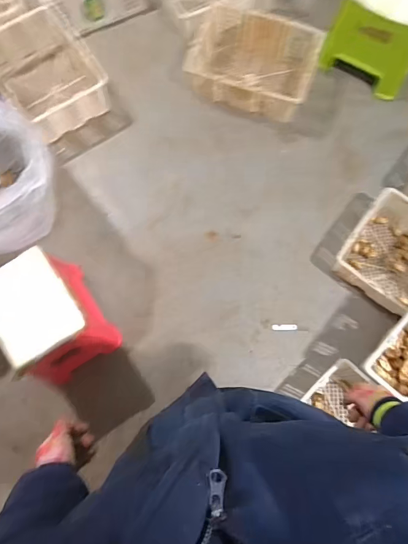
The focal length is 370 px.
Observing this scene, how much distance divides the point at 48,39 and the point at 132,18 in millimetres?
362

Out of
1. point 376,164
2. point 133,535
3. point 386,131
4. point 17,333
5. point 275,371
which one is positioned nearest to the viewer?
point 133,535

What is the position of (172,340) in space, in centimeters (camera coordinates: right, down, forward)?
(-11.2, 24.7, 129.9)

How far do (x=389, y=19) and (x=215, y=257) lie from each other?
1038 millimetres

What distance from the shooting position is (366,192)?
1.380 m

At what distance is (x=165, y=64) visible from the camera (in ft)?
5.063

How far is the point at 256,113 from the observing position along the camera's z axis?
1.466 m

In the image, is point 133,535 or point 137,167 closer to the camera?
point 133,535

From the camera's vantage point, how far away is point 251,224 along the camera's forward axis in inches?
54.47

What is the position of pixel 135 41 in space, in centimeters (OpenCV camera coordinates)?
(-28.2, -95.2, 156.9)

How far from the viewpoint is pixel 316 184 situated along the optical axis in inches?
53.83

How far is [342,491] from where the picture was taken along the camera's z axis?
194mm

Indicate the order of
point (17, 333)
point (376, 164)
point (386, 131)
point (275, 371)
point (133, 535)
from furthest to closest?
point (386, 131), point (376, 164), point (275, 371), point (17, 333), point (133, 535)

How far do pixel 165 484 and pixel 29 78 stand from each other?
1820mm

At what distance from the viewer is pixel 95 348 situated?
1214 mm

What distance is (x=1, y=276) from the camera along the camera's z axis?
103.3 cm

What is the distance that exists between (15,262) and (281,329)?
2.893 ft

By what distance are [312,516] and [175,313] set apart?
3.781ft

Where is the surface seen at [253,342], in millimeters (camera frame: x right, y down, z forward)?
(175, 253, 1284)

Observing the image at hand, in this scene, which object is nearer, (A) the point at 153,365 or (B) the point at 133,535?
(B) the point at 133,535

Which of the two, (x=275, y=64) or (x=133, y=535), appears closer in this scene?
(x=133, y=535)

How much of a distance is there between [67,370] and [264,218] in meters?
0.875

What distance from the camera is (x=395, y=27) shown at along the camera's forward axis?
4.387 ft
